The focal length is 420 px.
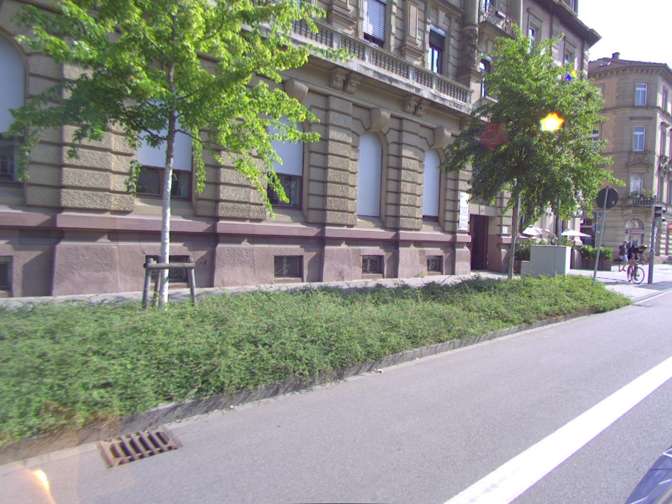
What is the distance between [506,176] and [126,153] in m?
9.46

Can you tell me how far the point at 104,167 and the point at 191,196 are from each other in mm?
2120

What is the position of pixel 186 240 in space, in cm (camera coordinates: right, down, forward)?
(-365, -28, 1023)

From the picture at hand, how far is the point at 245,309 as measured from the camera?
5.83 meters

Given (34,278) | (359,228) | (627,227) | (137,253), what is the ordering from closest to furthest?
(34,278)
(137,253)
(359,228)
(627,227)

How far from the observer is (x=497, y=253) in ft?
62.9

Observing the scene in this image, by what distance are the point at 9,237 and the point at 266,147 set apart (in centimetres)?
575

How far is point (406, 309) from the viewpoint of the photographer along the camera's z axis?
286 inches

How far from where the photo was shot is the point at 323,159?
12632 mm

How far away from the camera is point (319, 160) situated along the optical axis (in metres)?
12.5

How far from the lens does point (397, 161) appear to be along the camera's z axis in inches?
579

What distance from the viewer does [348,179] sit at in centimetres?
1312

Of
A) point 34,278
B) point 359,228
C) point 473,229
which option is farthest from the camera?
point 473,229

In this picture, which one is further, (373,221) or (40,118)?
(373,221)

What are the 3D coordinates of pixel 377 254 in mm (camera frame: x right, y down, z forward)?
(1447, 84, 14363)

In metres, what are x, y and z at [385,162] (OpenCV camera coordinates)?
(1.75, -3.01, 14.57)

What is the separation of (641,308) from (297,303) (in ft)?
29.7

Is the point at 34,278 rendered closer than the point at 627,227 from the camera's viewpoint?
Yes

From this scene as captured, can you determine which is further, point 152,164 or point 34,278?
point 152,164

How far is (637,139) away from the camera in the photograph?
114 feet

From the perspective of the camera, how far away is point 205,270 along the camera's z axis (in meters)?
10.4

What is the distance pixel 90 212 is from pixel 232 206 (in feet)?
10.4

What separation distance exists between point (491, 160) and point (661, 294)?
7886 mm
